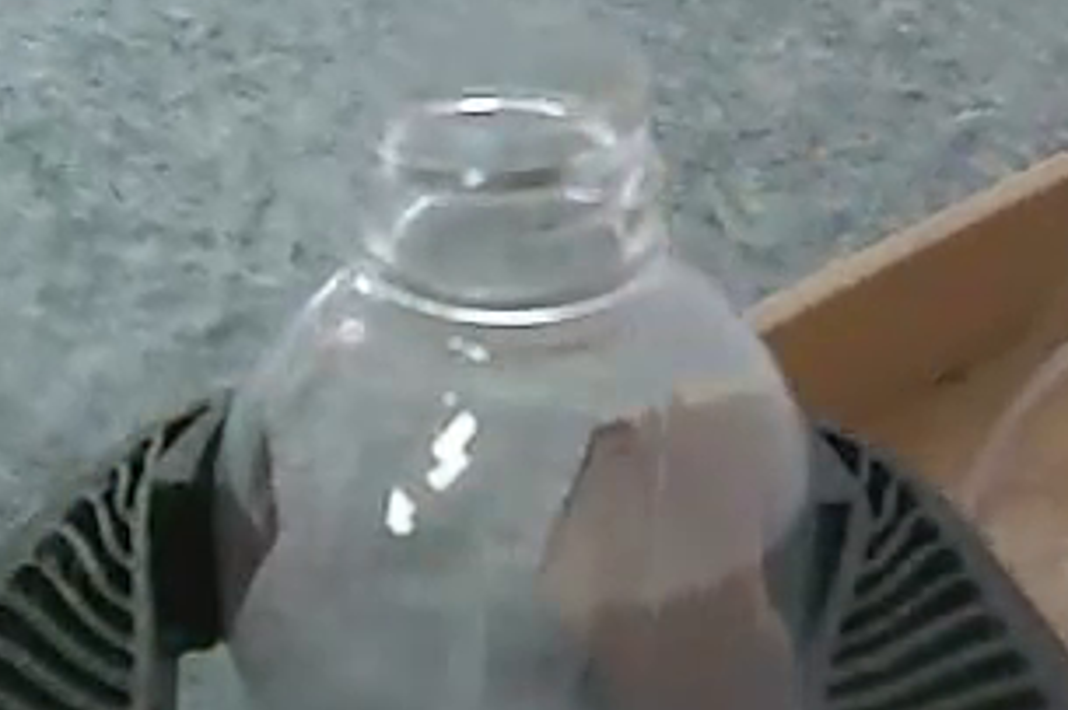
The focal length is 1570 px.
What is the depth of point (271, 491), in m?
0.12
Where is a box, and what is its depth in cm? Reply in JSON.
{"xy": [905, 344], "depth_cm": 28.5}
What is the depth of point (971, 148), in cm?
36.3
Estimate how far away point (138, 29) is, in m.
0.34
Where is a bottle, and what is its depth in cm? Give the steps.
Position in the image: (516, 456)
Edge pixels: (225, 496), (807, 496)
Apparent size = 807 − 225 = 582 px
Actual size ≈ 4.3 cm
Depth = focal length × actual size / apparent size = 1570 × 4.3 / 582 = 11.6 cm
